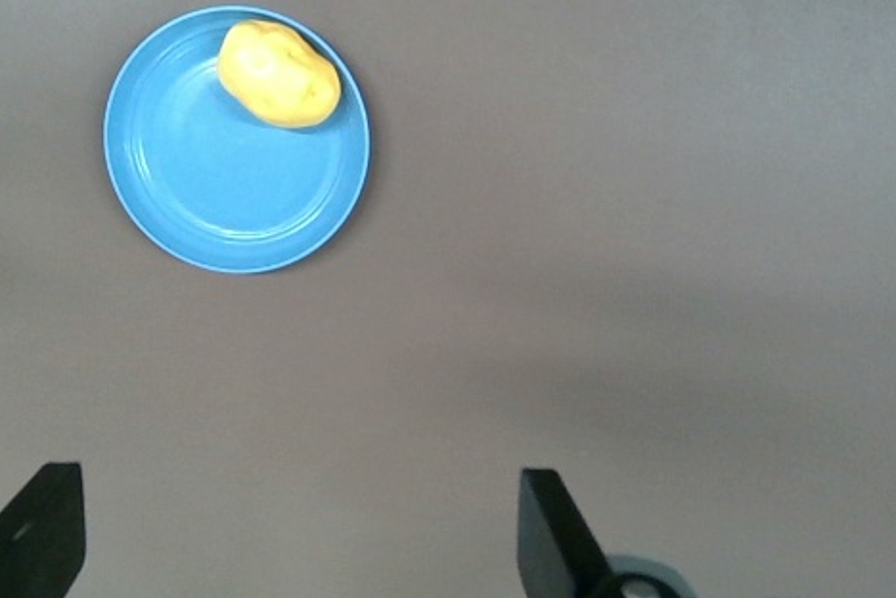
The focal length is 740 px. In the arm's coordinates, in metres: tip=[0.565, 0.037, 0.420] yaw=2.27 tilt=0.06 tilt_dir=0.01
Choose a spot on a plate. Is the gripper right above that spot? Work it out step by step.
Plate: at (234, 192)
Going straight down, the gripper lands at: (359, 202)
Error right in the image: about -0.096 m
Error up in the image: about 0.009 m
Image right, in the arm's axes = (cos(yaw), sin(yaw)) = (cos(2.27), sin(2.27)) = (-0.644, 0.765)
Image up, in the arm's axes = (-sin(yaw), cos(yaw)) = (-0.765, -0.644)
Move = error right * image right + error up * image up = -0.096 * (-0.644, 0.765) + 0.009 * (-0.765, -0.644) = (0.055, -0.079) m
Goal = tip + move = (0.565, 0.037) + (0.055, -0.079) = (0.620, -0.042) m
Length of the move = sqrt(0.055^2 + (-0.079)^2) = 0.096 m
Lined up (within 0.02 m)? 0.096 >= 0.02, so no
